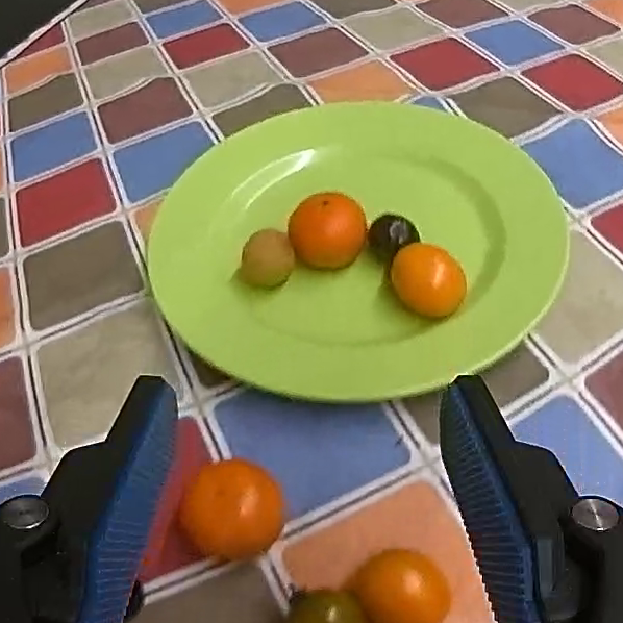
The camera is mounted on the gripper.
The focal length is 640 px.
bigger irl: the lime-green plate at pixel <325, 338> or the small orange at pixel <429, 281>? The lime-green plate
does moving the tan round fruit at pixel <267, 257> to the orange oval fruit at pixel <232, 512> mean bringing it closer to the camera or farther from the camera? Closer
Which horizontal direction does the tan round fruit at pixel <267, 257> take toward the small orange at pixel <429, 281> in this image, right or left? Right
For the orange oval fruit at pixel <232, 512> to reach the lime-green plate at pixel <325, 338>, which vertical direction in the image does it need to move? Up
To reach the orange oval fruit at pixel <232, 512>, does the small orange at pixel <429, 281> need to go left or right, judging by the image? Left
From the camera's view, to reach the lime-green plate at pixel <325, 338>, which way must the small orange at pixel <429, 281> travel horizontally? Left
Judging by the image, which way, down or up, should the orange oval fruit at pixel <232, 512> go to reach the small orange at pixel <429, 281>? Up
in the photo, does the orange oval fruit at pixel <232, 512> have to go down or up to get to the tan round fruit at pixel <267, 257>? Up
